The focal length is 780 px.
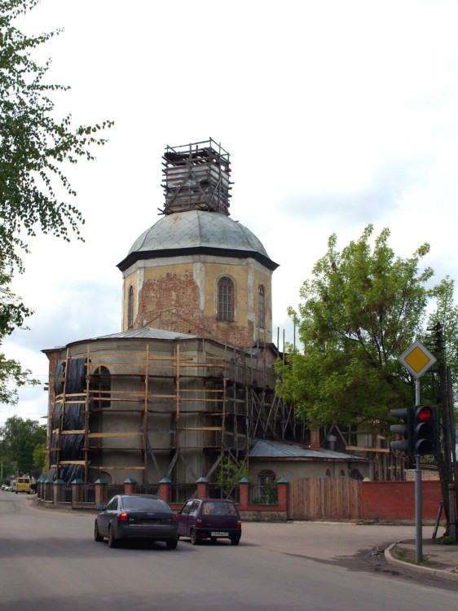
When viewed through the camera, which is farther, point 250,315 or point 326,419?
point 250,315

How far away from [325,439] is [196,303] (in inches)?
473

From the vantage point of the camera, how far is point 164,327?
4569 centimetres

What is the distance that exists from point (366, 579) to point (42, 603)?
575cm

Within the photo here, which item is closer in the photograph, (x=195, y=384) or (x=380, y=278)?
(x=380, y=278)

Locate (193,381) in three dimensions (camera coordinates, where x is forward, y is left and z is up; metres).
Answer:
(40.00, 1.81, -3.88)

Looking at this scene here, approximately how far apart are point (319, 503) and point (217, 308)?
16.3 meters

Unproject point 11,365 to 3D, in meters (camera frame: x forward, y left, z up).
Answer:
(38.22, 10.58, -2.92)

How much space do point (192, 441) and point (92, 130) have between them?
2647cm

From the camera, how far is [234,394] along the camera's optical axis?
40.2m

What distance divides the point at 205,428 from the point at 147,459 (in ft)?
10.7

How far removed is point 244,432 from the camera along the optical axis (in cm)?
4284

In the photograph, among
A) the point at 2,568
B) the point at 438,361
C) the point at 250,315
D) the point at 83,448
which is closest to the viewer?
the point at 2,568

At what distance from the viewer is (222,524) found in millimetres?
20047

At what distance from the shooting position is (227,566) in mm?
14555

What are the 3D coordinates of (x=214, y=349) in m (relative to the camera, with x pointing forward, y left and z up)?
(41.53, 0.75, -2.35)

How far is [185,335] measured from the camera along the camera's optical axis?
42000mm

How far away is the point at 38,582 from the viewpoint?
1188cm

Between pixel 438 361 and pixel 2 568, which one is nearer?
pixel 2 568

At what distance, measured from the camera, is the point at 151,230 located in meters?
48.2

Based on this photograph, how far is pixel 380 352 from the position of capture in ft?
73.2

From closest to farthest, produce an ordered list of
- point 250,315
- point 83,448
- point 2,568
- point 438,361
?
point 2,568 → point 438,361 → point 83,448 → point 250,315

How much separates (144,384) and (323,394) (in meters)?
18.9
